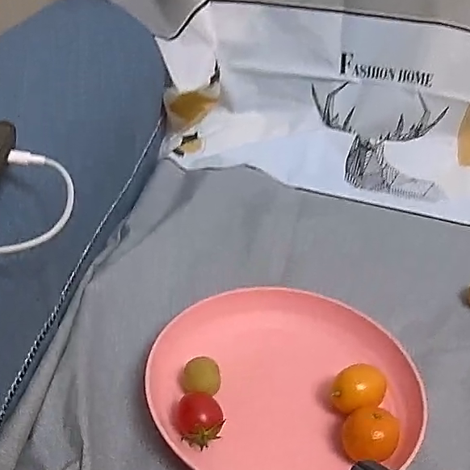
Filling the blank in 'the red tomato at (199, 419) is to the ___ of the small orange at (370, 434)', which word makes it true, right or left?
Left
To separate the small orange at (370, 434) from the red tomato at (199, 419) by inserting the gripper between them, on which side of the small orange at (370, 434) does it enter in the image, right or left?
Left
